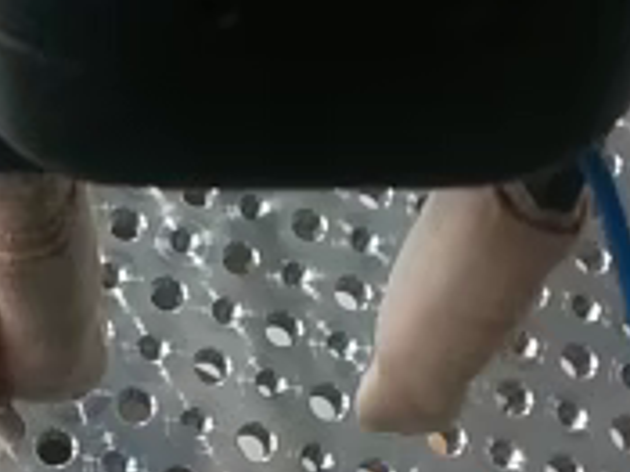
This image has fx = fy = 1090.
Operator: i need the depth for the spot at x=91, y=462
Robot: ~23.0 centimeters.
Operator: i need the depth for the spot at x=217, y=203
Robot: ~26.2 centimeters.
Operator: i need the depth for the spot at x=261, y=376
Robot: ~25.0 centimeters.
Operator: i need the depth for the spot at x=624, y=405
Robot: ~27.0 centimeters.
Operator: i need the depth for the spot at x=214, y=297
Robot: ~25.3 centimeters.
